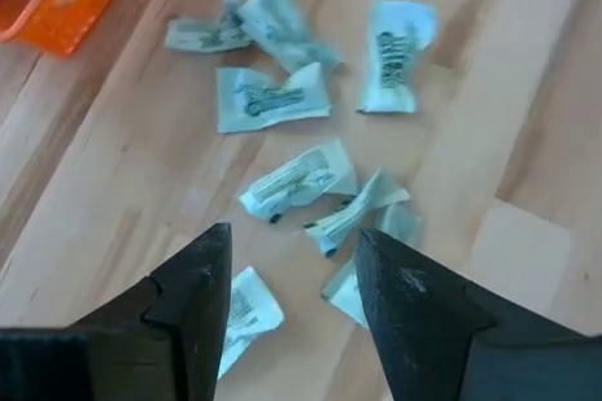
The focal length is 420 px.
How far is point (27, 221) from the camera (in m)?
0.23
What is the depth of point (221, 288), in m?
0.09
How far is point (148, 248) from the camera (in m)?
0.22
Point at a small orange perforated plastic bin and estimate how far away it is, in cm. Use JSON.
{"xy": [46, 17], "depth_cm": 20.4}
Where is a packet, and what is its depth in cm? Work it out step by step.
Position in the image: (317, 173)
Endpoints: (242, 203), (352, 164)
Size in pixels = √((352 − 242)² + (203 − 164)²) = 117 px
True size ≈ 6.0 cm
Depth = focal length × true size ÷ size in pixels = 420 × 6.0 ÷ 117 = 21.5 cm
